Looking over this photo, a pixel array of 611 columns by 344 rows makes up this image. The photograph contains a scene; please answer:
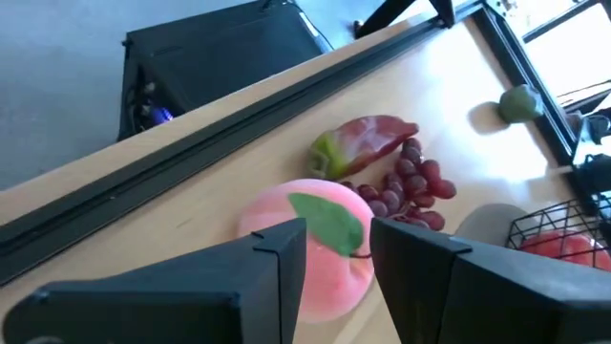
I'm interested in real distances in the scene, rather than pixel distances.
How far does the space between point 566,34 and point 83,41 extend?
279.7 centimetres

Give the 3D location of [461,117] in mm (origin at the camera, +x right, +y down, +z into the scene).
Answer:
(212, -80, 426)

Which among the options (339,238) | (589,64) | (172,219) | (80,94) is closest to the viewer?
(339,238)

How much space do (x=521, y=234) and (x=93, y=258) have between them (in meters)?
0.458

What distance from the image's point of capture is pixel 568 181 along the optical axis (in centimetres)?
57.1

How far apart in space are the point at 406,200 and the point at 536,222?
0.297 m

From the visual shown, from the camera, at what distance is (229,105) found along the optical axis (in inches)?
8.08

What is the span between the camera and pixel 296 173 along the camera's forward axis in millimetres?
240

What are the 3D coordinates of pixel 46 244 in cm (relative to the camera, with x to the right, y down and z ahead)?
(-11.9, 3.2, 13.9)

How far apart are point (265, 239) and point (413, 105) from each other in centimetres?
33.7

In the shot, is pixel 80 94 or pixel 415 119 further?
pixel 80 94

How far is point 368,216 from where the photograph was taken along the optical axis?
0.169 metres

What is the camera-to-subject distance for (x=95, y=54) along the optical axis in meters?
0.944

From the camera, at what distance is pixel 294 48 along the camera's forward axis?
29.36 inches

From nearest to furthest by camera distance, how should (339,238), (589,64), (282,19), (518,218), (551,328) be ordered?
(551,328) → (339,238) → (518,218) → (282,19) → (589,64)

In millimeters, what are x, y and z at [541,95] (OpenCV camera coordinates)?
(415, -141, 543)

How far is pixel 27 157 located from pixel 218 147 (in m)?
0.878

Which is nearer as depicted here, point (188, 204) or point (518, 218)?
point (188, 204)

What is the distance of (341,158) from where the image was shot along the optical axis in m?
0.225

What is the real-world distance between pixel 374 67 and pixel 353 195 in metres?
0.204

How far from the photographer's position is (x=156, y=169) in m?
0.171

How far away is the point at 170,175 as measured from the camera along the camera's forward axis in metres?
0.176

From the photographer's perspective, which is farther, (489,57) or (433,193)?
(489,57)
